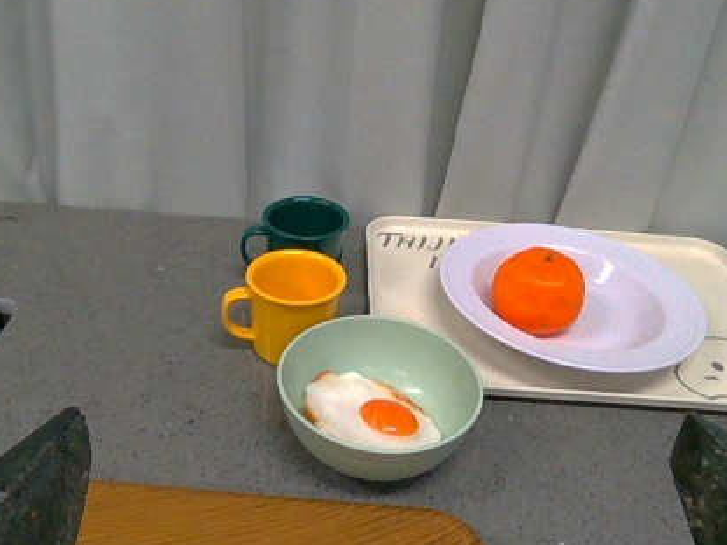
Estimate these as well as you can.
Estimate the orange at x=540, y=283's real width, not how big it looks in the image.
about 2.8 inches

